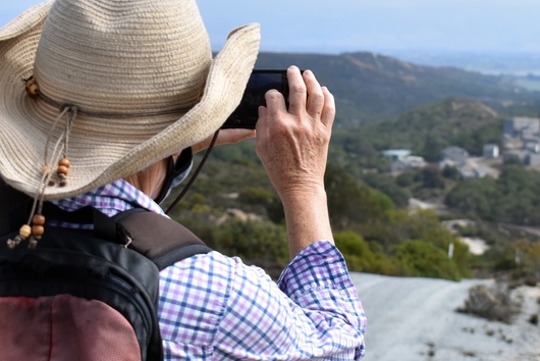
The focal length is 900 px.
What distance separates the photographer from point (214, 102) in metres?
1.42

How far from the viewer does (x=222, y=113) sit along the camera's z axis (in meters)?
1.44

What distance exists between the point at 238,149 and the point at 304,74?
5756 cm

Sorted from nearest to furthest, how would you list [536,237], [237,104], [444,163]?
[237,104] → [536,237] → [444,163]

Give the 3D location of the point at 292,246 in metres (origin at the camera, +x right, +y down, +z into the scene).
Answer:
(0.04, 0.12, 1.61)

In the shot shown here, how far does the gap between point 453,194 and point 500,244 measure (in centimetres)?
2361

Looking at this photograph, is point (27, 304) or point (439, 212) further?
point (439, 212)

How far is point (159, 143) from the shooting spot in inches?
54.4

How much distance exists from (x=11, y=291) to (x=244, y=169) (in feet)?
132

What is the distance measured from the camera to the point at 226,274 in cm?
133

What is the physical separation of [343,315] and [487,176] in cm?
6911

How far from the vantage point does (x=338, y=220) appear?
2818cm

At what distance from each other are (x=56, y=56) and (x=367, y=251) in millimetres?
20273

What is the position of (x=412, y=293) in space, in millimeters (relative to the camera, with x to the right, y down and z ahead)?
(2608, 2071, 16340)

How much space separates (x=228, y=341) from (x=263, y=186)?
110ft

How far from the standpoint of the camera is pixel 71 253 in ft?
4.19

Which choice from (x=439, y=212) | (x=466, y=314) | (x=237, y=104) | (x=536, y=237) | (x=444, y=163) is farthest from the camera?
(x=444, y=163)

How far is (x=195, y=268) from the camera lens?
4.34ft

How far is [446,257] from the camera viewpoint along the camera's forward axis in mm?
23599

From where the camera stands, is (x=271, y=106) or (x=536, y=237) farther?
(x=536, y=237)

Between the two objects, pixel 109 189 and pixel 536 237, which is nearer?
pixel 109 189

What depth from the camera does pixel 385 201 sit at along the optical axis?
118 ft

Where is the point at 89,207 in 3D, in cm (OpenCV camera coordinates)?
(-26, 4, 135)
